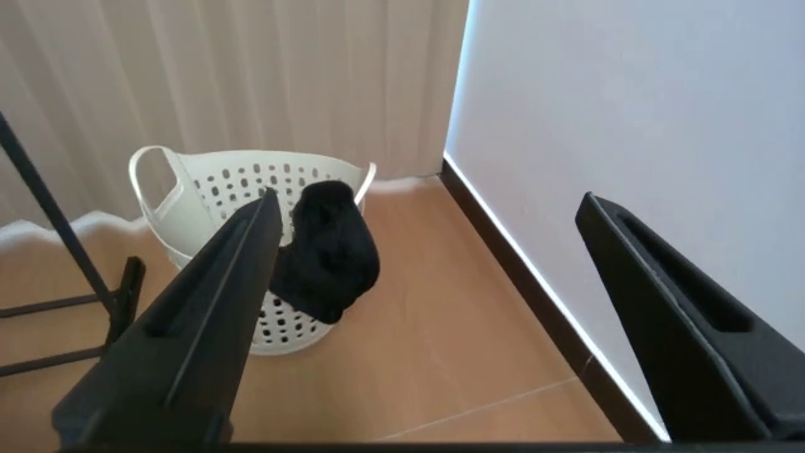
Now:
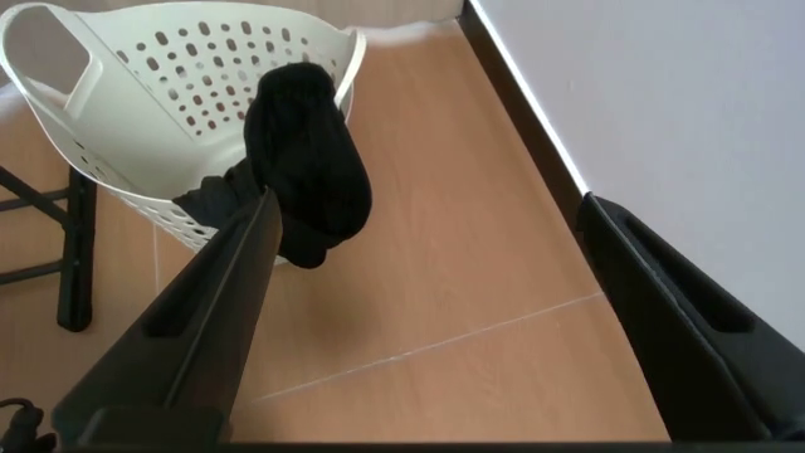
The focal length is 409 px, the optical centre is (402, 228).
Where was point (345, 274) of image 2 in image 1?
[350, 363]
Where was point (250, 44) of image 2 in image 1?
[288, 180]
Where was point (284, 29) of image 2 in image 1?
[314, 169]
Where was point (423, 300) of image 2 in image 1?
[419, 384]
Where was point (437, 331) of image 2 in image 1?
[432, 412]
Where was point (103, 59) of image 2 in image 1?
[185, 185]
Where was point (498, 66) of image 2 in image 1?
[472, 204]
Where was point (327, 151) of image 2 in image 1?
[349, 233]
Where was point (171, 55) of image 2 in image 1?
[229, 186]
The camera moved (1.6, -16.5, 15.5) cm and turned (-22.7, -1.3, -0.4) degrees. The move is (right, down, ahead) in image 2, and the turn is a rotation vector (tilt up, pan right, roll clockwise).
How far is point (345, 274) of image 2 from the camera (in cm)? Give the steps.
Same point in image 1: (350, 363)
Lens distortion: small
Corrected for the turn = (350, 363) rotated by (22.7, 1.3, 0.4) degrees = (361, 196)
Shift in y = 196 - 274 = -78 px
Pixels from centre = 196 - 228 = -32 px
Depth = (focal length · move down - pixels from centre · move ahead) / shift = (409 · (-16.5) - (-32) · 15.5) / (-78) = (-6748.5 - (-496)) / (-78) = -6252.5 / (-78) = 80.2 cm
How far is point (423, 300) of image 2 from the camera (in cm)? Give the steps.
Same point in image 1: (419, 384)
Lens distortion: small
Corrected for the turn = (419, 384) rotated by (22.7, 1.3, 0.4) degrees = (427, 215)
Shift in y = 215 - 300 = -85 px
Pixels from centre = 215 - 228 = -13 px
Depth = (focal length · move down - pixels from centre · move ahead) / shift = (409 · (-16.5) - (-13) · 15.5) / (-85) = (-6748.5 - (-201.5)) / (-85) = -6547 / (-85) = 77.0 cm
